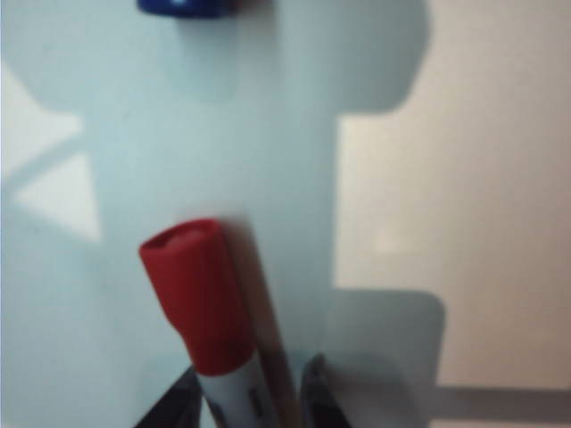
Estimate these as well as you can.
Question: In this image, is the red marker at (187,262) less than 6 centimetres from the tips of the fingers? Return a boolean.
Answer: true

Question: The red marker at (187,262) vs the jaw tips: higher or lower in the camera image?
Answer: higher

